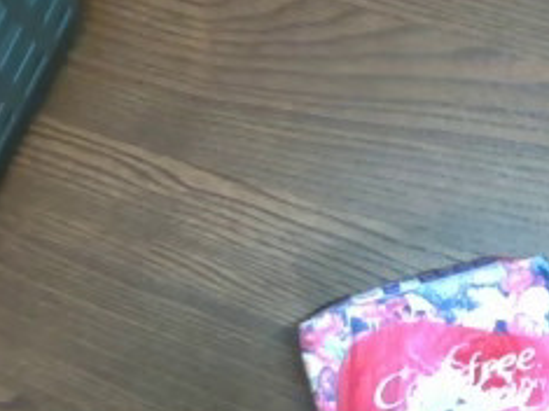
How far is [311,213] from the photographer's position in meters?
0.441

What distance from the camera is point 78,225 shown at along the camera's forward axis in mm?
451

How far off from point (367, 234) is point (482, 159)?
7.7cm

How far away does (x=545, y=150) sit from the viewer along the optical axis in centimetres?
43.7

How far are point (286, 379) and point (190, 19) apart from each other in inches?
8.84

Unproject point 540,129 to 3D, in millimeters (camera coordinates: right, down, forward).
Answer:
(149, -42, 440)

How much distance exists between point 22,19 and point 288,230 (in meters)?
0.184

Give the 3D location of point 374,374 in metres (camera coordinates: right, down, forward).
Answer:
(0.047, 0.081, 0.366)

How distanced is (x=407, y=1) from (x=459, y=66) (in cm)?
5.0

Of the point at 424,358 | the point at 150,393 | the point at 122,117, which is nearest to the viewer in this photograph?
the point at 424,358

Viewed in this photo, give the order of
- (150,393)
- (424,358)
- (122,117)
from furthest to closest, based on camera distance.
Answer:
(122,117), (150,393), (424,358)

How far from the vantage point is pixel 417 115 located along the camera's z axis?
0.447m

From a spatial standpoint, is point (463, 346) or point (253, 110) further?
point (253, 110)

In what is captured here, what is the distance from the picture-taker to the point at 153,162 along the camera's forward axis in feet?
1.491

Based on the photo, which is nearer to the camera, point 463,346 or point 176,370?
point 463,346

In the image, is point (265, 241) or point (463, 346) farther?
point (265, 241)

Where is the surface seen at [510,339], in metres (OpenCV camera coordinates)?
(0.111, 0.064, 0.365)

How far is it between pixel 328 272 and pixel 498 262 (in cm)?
9.6

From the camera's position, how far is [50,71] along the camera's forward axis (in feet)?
1.463

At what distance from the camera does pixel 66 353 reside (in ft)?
1.435

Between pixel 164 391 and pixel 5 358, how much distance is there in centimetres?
9.9

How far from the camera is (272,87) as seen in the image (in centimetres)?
45.7

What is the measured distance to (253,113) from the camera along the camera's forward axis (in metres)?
0.455
